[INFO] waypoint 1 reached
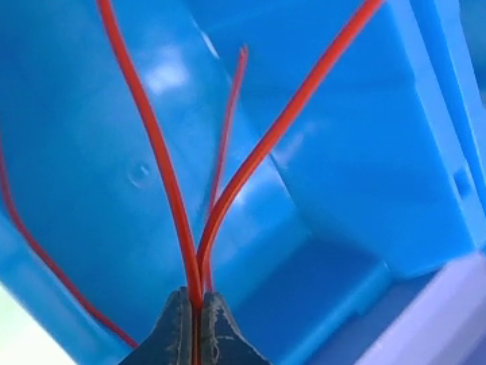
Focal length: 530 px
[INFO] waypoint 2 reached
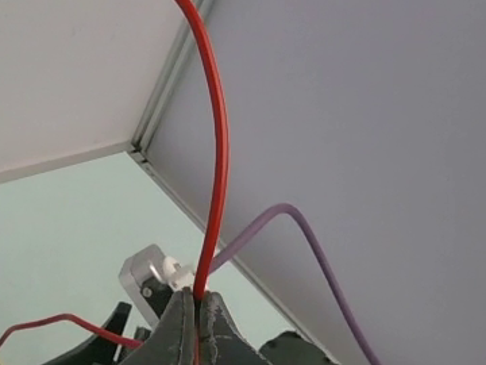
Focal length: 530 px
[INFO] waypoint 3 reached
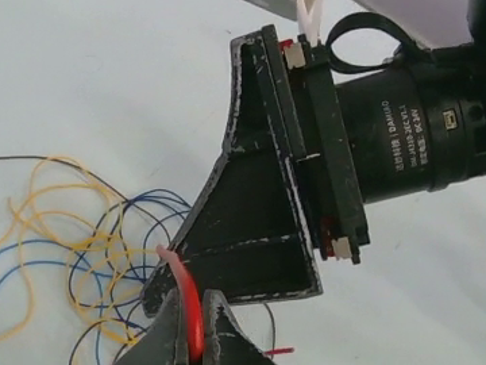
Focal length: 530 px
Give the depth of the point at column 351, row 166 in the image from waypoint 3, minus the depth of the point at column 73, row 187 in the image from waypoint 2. -24.7 inches.
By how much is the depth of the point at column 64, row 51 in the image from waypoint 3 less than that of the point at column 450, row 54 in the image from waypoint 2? 5.0 inches.
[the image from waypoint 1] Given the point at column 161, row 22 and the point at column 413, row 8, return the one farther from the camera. The point at column 161, row 22.
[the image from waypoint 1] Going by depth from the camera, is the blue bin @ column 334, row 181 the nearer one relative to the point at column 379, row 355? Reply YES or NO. YES.
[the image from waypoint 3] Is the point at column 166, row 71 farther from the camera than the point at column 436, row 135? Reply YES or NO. YES.
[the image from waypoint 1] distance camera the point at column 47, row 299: 5.5 inches.
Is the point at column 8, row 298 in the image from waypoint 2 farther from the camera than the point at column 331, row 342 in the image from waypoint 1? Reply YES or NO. YES.
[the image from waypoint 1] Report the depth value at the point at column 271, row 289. 11.1 inches.
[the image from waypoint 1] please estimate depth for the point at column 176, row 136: 10.2 inches.
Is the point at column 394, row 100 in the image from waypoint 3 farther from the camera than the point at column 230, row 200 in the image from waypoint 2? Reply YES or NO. NO.
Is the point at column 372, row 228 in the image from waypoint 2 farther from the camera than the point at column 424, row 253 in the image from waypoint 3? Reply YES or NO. YES.
